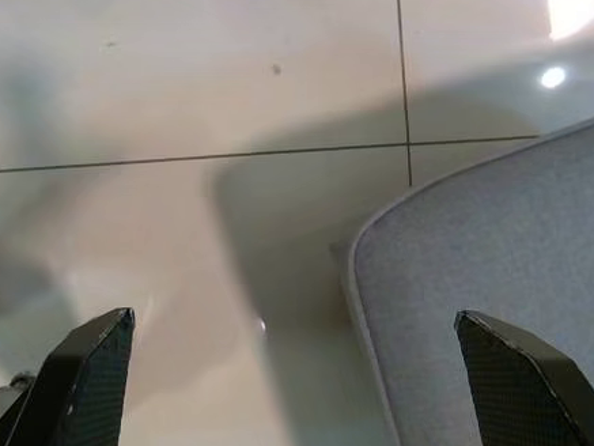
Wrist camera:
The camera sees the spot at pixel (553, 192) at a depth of 15.2 in.
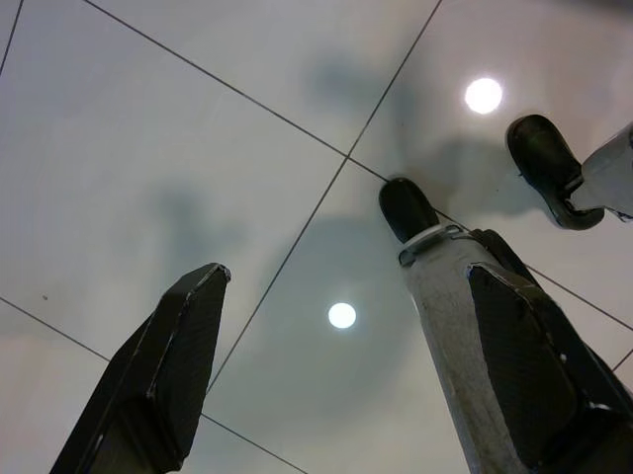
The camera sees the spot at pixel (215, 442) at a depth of 29.9 in.
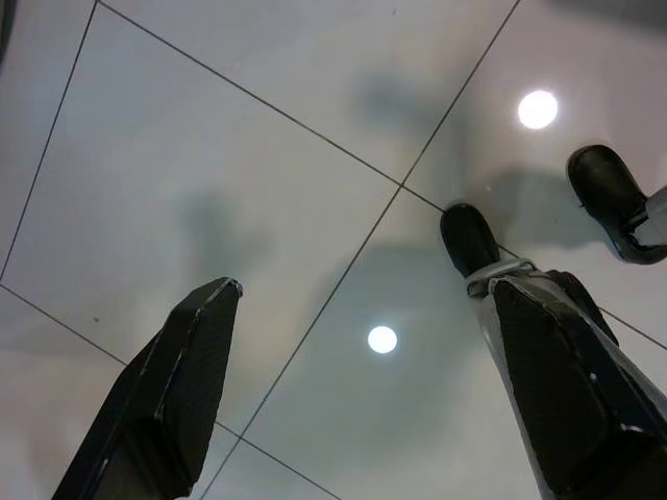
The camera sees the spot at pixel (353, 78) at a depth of 24.4 in.
